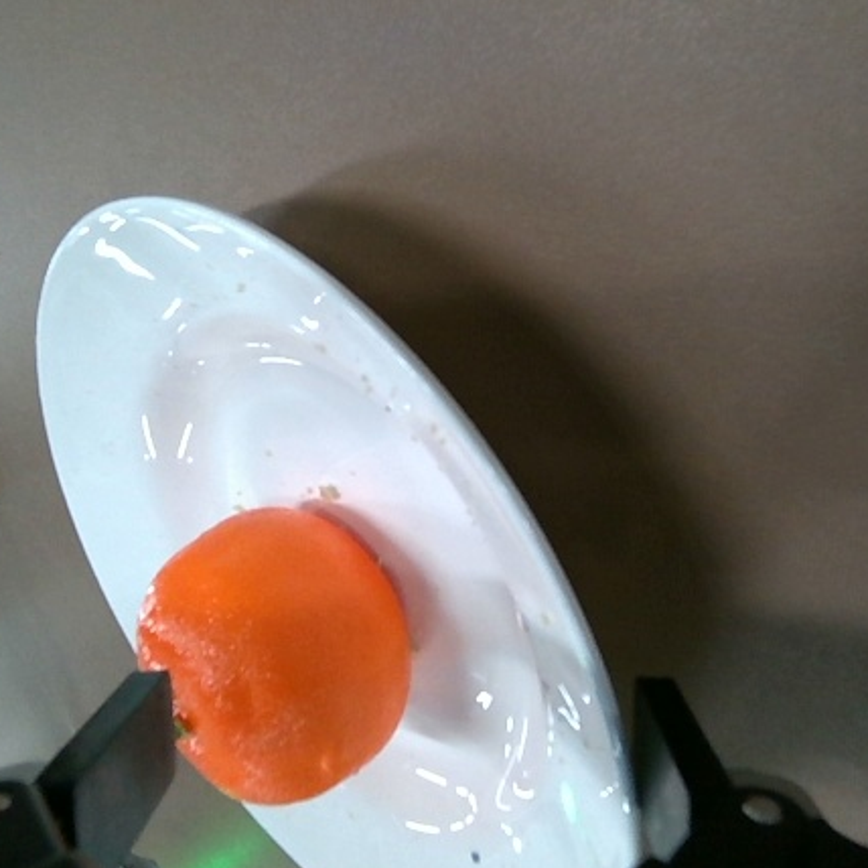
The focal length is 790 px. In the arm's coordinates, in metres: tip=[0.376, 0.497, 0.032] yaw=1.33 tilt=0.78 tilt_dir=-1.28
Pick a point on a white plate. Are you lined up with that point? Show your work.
White plate: pixel (220, 380)
Going straight down, the gripper lands at: (488, 624)
Gap right in the image ~ -0.085 m
Gap up in the image ~ 0.040 m
Image right, in the arm's axes = (cos(yaw), sin(yaw)) = (cos(1.33), sin(1.33)) = (0.238, 0.971)
Image up, in the arm's axes = (-sin(yaw), cos(yaw)) = (-0.971, 0.238)
Move = gap right * image right + gap up * image up = -0.085 * (0.238, 0.971) + 0.040 * (-0.971, 0.238) = (-0.059, -0.073) m
New position = tip + move = (0.376, 0.497) + (-0.059, -0.073) = (0.317, 0.424) m
Length of the move = sqrt((-0.059)**2 + (-0.073)**2) = 0.094 m
Lined up (within 0.02 m)? 0.094 >= 0.02, so no
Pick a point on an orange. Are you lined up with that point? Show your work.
Orange: pixel (274, 623)
Going straight down, the gripper lands at: (488, 624)
Gap right in the image ~ -0.033 m
Gap up in the image ~ 0.005 m
Image right, in the arm's axes = (cos(yaw), sin(yaw)) = (cos(1.33), sin(1.33)) = (0.238, 0.971)
Image up, in the arm's axes = (-sin(yaw), cos(yaw)) = (-0.971, 0.238)
Move = gap right * image right + gap up * image up = -0.033 * (0.238, 0.971) + 0.005 * (-0.971, 0.238) = (-0.013, -0.031) m
New position = tip + move = (0.376, 0.497) + (-0.013, -0.031) = (0.363, 0.466) m
Length of the move = sqrt((-0.013)**2 + (-0.031)**2) = 0.034 m
Lined up (within 0.02 m)? 0.034 >= 0.02, so no
